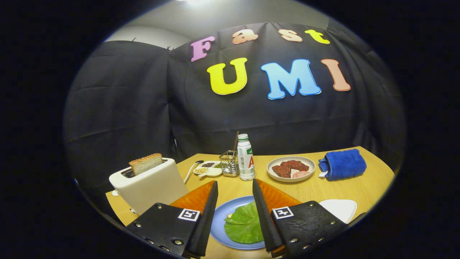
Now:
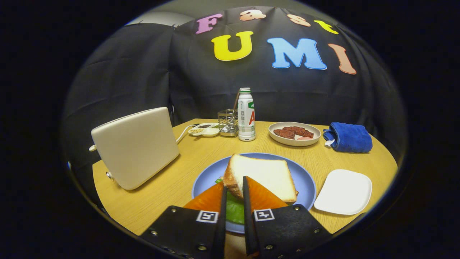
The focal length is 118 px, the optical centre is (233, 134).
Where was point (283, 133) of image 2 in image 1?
[280, 170]
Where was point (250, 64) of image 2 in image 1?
[247, 96]
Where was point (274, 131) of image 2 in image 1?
[272, 168]
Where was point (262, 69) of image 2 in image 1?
[258, 101]
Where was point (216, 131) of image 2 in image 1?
[219, 172]
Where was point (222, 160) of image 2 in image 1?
[227, 203]
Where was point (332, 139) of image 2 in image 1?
[326, 171]
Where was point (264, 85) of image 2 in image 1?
[261, 118]
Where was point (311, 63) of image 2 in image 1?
[306, 88]
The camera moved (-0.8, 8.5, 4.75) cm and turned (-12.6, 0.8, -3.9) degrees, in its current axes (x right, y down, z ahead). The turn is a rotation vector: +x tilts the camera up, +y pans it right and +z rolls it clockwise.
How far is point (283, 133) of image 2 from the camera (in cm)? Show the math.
Same point in image 1: (280, 170)
Lens distortion: too large to triangulate
Estimated depth ≈ 41.3 cm
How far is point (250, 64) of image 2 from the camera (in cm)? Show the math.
Same point in image 1: (247, 96)
Lens distortion: too large to triangulate
Estimated depth ≈ 62.9 cm
